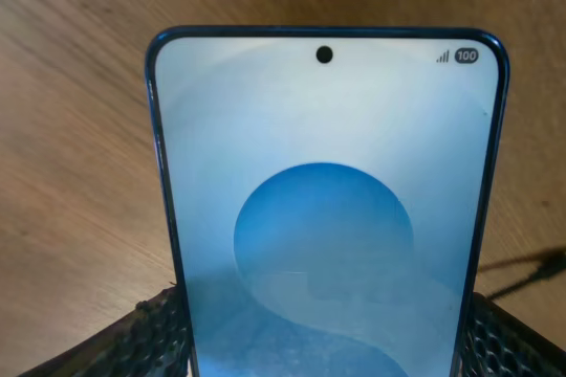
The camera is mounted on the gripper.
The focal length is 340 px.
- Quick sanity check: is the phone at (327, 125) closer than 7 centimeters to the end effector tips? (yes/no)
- Yes
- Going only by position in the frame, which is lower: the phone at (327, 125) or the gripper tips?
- The gripper tips
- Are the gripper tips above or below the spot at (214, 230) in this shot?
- Below
